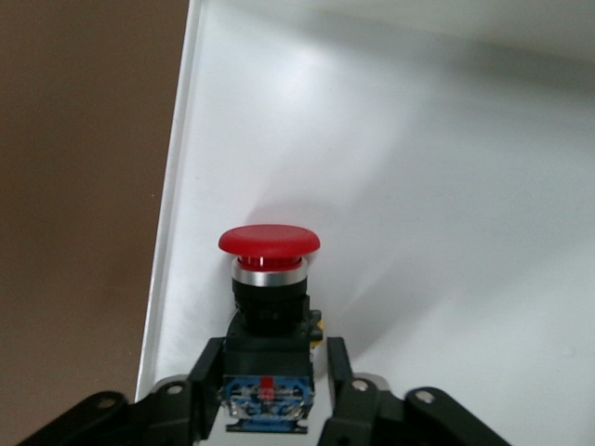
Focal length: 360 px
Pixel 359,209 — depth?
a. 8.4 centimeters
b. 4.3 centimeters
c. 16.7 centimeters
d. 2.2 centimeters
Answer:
c
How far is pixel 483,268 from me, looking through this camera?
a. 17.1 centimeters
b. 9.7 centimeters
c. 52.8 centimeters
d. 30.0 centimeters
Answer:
a
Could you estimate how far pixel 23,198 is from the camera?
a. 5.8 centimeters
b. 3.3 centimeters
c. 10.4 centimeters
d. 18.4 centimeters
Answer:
d
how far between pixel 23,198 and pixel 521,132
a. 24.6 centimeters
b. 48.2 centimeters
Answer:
a
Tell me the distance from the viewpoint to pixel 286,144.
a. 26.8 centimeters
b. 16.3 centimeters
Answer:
b
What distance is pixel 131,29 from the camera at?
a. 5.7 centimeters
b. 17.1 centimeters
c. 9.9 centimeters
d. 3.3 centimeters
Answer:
b
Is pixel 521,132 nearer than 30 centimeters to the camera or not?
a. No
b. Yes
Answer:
b
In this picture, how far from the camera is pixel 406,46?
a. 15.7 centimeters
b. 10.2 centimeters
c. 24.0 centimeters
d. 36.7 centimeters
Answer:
a
